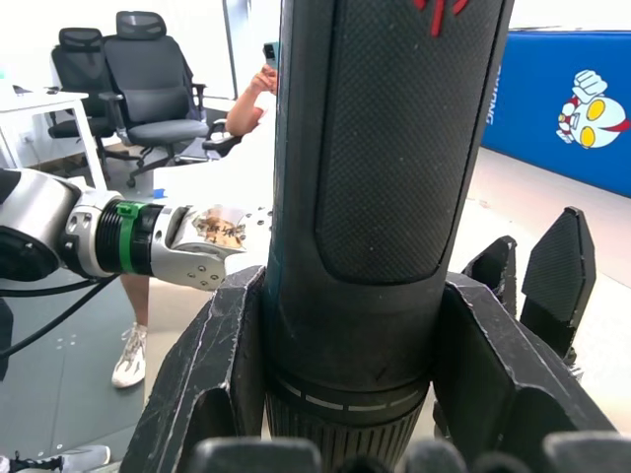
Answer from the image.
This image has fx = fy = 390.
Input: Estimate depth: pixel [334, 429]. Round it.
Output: I'd estimate 8cm.
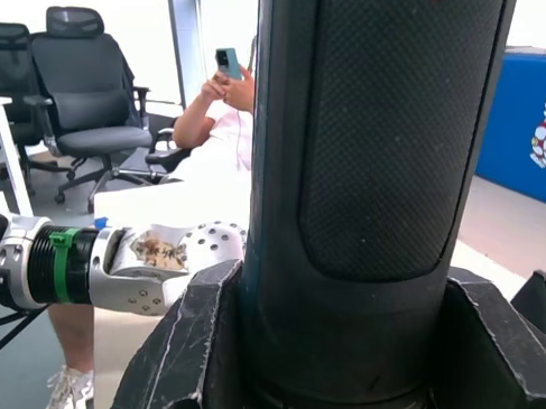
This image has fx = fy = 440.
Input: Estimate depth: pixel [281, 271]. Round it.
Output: I'd estimate 6cm.
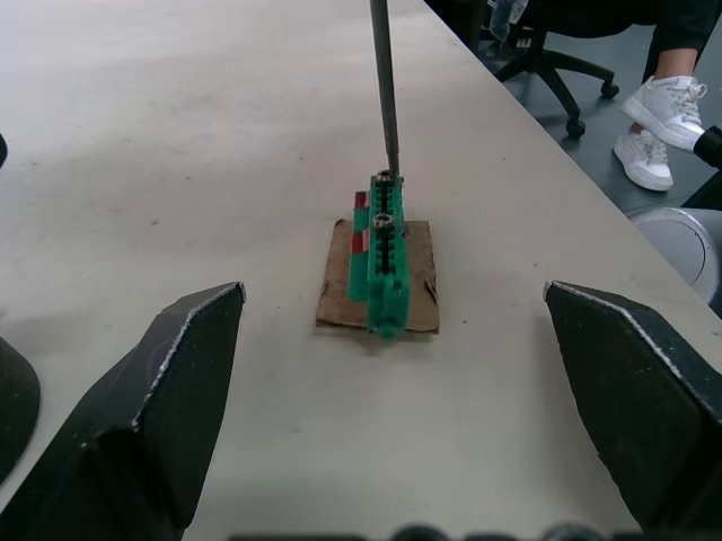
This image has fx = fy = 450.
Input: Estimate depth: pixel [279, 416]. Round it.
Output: I'd estimate 9cm.
